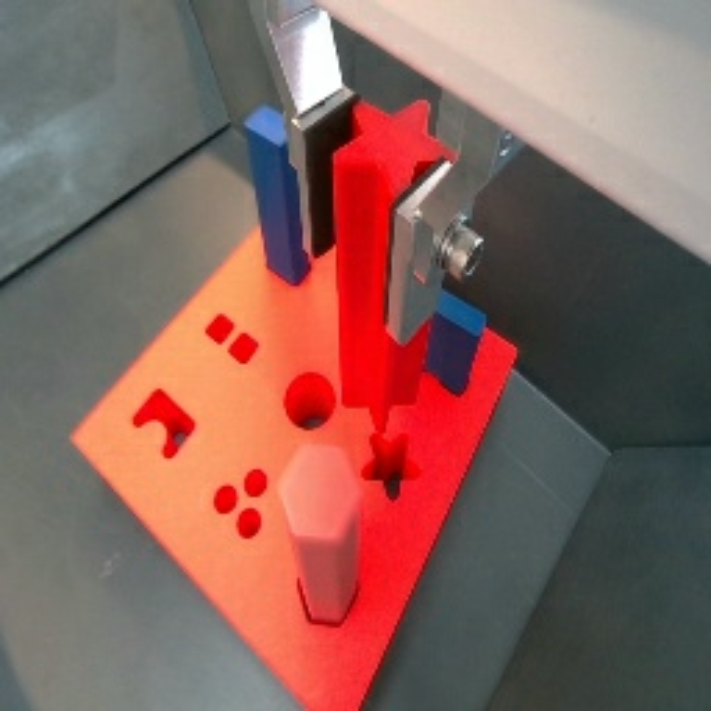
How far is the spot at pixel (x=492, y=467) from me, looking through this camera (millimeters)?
About 339 mm.
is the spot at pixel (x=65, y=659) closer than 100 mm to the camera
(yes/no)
No.
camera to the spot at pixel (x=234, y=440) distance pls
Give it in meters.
About 0.294 m.
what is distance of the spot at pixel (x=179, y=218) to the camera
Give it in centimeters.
About 46.6 cm.
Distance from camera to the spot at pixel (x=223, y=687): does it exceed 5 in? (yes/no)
Yes.
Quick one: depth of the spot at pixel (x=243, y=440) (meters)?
About 0.294 m.
